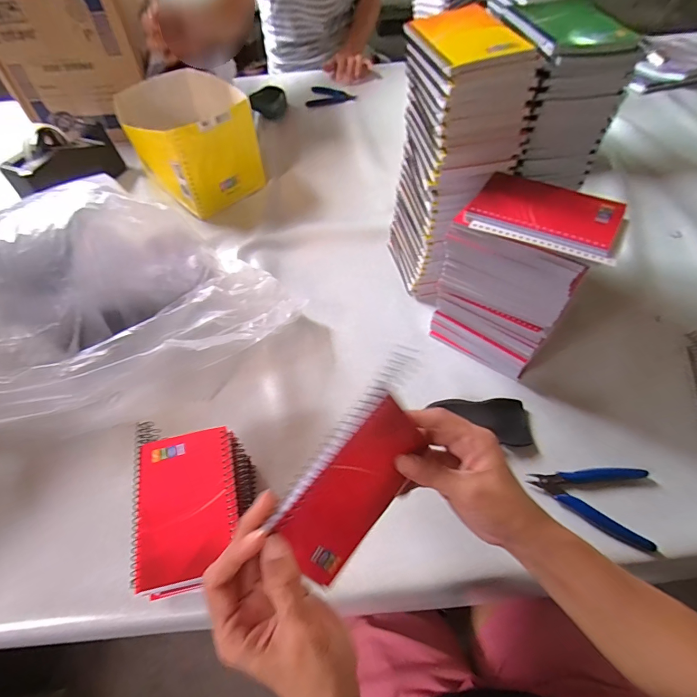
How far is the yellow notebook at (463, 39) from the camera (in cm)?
37.1
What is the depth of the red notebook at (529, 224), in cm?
37.7
